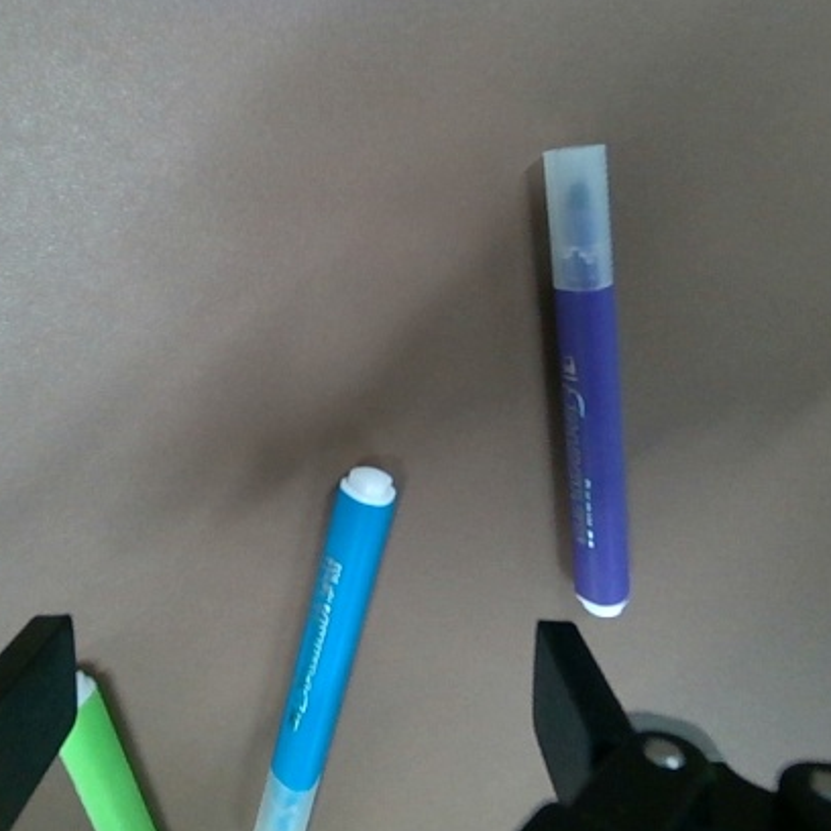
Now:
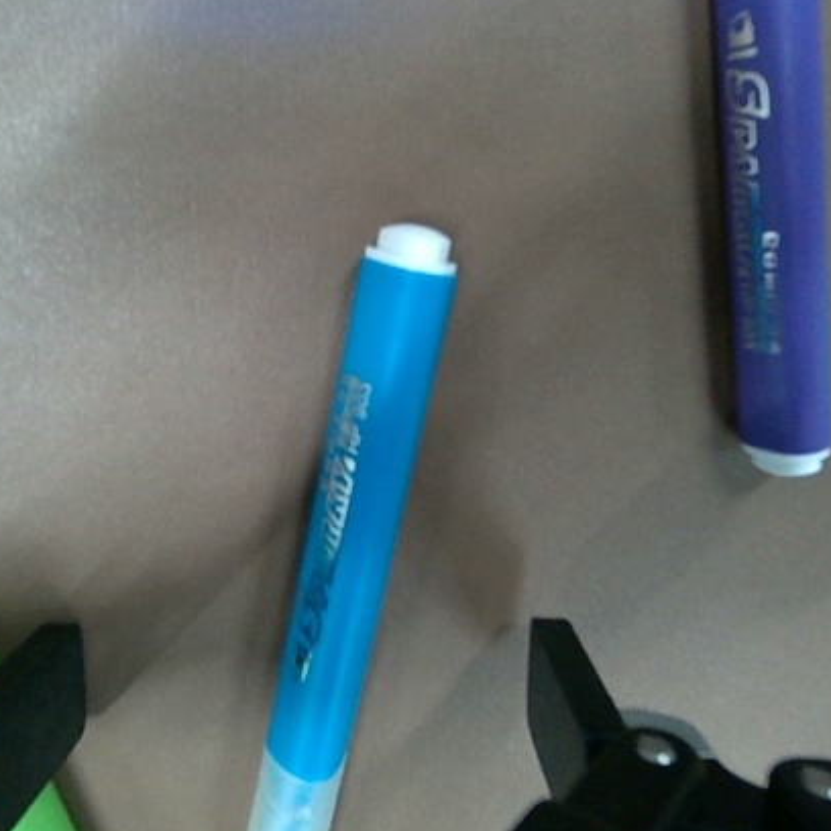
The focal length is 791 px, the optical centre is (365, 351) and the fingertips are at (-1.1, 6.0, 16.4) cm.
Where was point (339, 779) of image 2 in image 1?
[315, 789]
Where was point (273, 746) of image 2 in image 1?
[275, 767]
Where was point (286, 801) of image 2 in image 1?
[281, 802]
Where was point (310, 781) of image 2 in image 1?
[297, 790]
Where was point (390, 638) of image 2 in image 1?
[350, 701]
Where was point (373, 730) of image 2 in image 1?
[335, 754]
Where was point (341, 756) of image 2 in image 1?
[317, 775]
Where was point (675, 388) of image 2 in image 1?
[533, 541]
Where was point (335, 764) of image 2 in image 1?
[313, 780]
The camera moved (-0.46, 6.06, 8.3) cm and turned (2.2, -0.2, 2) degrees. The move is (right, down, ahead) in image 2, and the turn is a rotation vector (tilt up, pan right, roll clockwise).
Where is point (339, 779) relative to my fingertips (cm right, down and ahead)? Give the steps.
In image 1: (315, 789)
Lens distortion: small
Without the rotation = (315, 789) rotated by (-2.2, 0.2, -2) degrees = (333, 831)
Parallax in y = 831 − 779 = 52 px
Pixels from centre = 831 − 351 = 480 px
Depth = (focal length × move down − pixels from centre × move ahead) / parallax = (791 × 6.06 − 480 × 8.3) / 52 = (4793.46 − 3984) / 52 = 809.46 / 52 = 15.6 cm
Right of the camera = (x − centre x) × depth / focal length = (339 − 365) × 15.6 / 791 = -0.5 cm
Down from the camera = (y − centre y) × depth / focal length = (779 − 351) × 15.6 / 791 = 8.4 cm
Offset = (right, down, depth) − fingertips = (-0.5, 8.4, 15.6) − (-1.1, 6.0, 16.4) = (0.6, 2.4, -0.8) cm
Between the fingers? no
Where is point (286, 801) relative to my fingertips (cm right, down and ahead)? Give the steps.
In image 1: (281, 802)
Lens distortion: small
Without the rotation = (281, 802) rotated by (-2.2, 0.2, -2) degrees = (299, 846)
Parallax in y = 846 − 801 = 45 px
Pixels from centre = 846 − 351 = 495 px
Depth = (focal length × move down − pixels from centre × move ahead) / parallax = (791 × 6.06 − 495 × 8.3) / 45 = (4793.46 − 4108.5) / 45 = 684.96 / 45 = 15.2 cm
Right of the camera = (x − centre x) × depth / focal length = (286 − 365) × 15.2 / 791 = -1.5 cm
Down from the camera = (y − centre y) × depth / focal length = (801 − 351) × 15.2 / 791 = 8.6 cm
Offset = (right, down, depth) − fingertips = (-1.5, 8.6, 15.2) − (-1.1, 6.0, 16.4) = (-0.4, 2.6, -1.2) cm
Between the fingers? no
